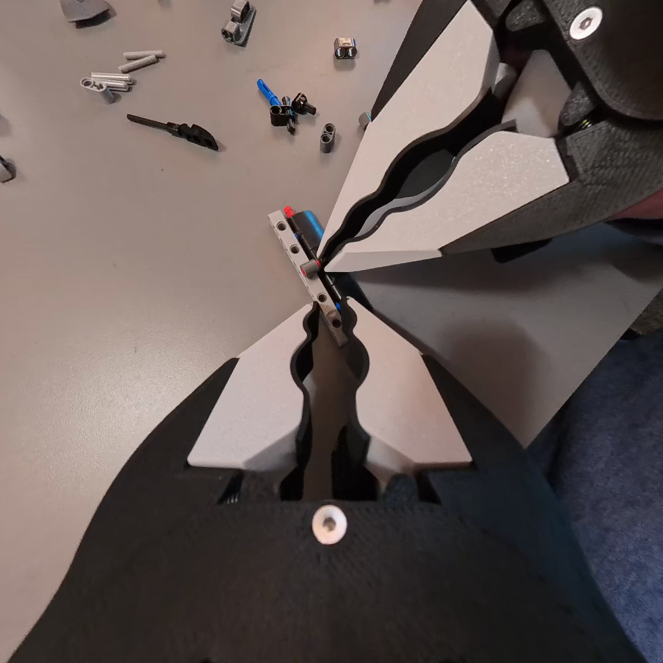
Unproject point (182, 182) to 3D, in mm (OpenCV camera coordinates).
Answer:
(-90, -90, 169)

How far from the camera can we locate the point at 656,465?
0.124m

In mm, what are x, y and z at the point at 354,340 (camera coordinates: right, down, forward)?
(8, 3, 103)

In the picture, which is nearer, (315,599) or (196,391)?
(315,599)

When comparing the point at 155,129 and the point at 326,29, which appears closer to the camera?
the point at 155,129

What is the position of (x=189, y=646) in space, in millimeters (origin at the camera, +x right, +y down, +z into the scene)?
(-19, 42, 37)

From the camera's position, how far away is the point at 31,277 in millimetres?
152

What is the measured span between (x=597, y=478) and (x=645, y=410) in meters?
0.044

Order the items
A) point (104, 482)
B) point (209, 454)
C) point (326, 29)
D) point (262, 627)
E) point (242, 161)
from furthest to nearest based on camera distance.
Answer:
point (326, 29) → point (242, 161) → point (104, 482) → point (209, 454) → point (262, 627)

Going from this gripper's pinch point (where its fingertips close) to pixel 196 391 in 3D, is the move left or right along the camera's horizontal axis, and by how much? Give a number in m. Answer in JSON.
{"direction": "left", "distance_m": 0.040}

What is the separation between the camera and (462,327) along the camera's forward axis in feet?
0.535

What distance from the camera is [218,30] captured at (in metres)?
0.192

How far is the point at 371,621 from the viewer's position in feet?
0.128

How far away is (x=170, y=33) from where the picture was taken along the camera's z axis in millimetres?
189

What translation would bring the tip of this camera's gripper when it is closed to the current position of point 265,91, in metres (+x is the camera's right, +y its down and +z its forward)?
(-0.043, -0.140, 0.029)

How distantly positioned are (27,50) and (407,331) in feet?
0.984

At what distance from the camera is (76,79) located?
17.7 centimetres

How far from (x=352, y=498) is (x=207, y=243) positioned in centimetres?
16.1

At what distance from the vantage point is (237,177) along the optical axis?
17.2 centimetres

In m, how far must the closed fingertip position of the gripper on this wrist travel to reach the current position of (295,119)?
0.126

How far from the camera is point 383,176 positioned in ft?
0.363

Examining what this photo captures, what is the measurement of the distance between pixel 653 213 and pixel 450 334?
89 millimetres

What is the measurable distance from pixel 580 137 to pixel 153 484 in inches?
5.41

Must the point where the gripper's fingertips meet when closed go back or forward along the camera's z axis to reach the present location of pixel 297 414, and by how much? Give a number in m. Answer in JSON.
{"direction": "back", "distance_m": 0.078}

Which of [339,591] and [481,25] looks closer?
[339,591]

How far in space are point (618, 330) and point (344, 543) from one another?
0.701ft

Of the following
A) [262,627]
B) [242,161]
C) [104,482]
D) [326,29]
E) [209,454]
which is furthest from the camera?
[326,29]
